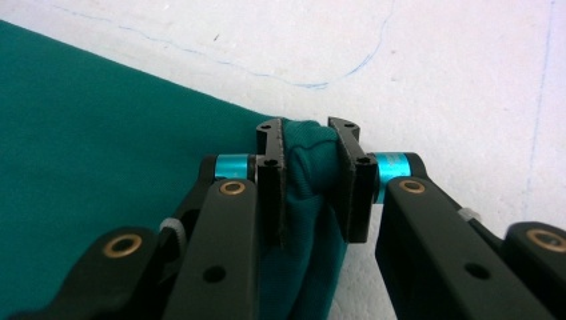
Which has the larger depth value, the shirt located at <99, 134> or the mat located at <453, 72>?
The mat.
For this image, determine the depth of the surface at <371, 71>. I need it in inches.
5.3 inches.
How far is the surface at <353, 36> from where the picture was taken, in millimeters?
144 millimeters.
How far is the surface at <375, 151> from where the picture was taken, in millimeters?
118 millimeters.
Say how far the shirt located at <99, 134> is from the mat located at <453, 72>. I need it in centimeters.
15.3 centimeters.
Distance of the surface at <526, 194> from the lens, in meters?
0.108 meters.
